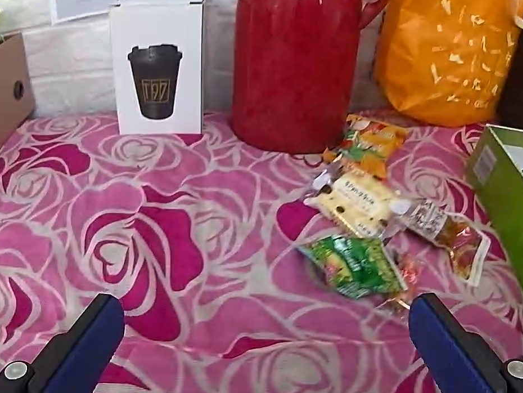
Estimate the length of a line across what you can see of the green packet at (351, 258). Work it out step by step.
Real size ≈ 4.4 cm
Endpoints: (351, 236), (351, 298)
Size in pixels = 298 - 236 = 62 px
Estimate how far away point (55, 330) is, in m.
0.187
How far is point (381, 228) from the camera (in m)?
0.268
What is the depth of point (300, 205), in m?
0.295
